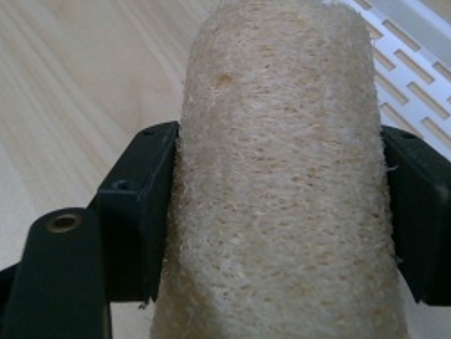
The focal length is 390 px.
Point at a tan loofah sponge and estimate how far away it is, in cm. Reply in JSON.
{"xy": [282, 168], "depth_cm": 7.3}
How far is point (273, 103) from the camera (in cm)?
7.7
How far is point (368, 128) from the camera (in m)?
0.08
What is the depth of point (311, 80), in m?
0.08
